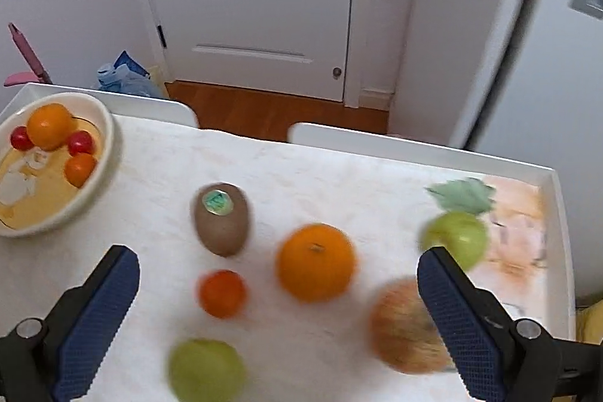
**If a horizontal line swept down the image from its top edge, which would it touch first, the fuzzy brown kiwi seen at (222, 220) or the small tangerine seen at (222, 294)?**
the fuzzy brown kiwi

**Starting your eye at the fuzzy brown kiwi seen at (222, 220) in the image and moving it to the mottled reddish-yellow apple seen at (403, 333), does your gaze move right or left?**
right

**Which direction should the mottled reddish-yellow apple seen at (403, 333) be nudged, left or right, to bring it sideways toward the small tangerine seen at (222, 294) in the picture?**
left

